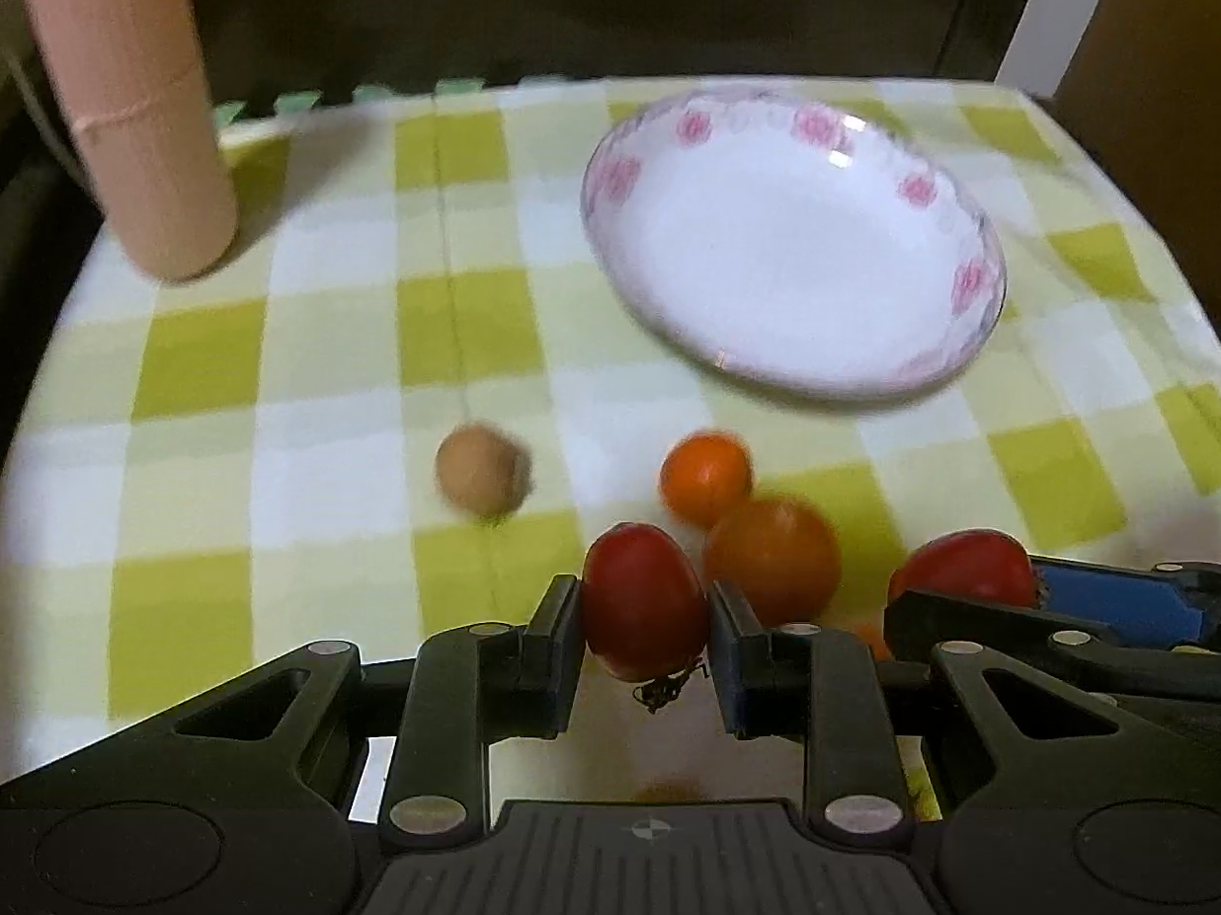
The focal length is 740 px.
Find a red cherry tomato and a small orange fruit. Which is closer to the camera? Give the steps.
Red cherry tomato: at (643, 599), depth ≈ 14.0 cm
Small orange fruit: at (704, 463), depth ≈ 23.1 cm
Depths: 14.0 < 23.1
Closer: red cherry tomato
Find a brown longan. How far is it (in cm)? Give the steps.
Pixel: (480, 458)
Edge pixels: (461, 515), (503, 432)
Span in pixels = sqrt((503 - 461)^2 + (515 - 432)^2) = 93 px
Physical span ≈ 2.9 cm
Depth = focal length * physical span / span in pixels = 740 * 2.9 / 93 = 23.1 cm
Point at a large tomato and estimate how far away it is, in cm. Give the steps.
Pixel: (772, 557)
Edge pixels: (724, 515), (832, 599)
Span in pixels = sqrt((832 - 724)^2 + (599 - 515)^2) = 137 px
Physical span ≈ 4.1 cm
Depth = focal length * physical span / span in pixels = 740 * 4.1 / 137 = 22.1 cm
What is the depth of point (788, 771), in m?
0.205
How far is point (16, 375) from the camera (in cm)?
23.0
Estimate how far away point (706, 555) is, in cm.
21.6
